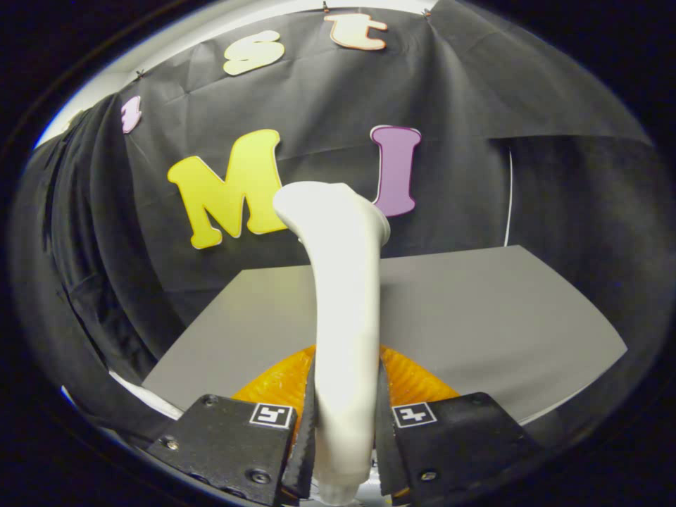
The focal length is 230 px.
- From this vantage point, how far off is the spot at <510, 389>? [meters] Round it.
= 0.09
- How far away does the spot at <505, 245> sit from the point where this was shot? [meters] Round it.
= 0.54
- depth from camera for the spot at <440, 208>
[meters] Round it.
= 0.54
- Is it the spot at <279, 251> or the spot at <359, 177> that's farther from the camera?
= spot at <279, 251>
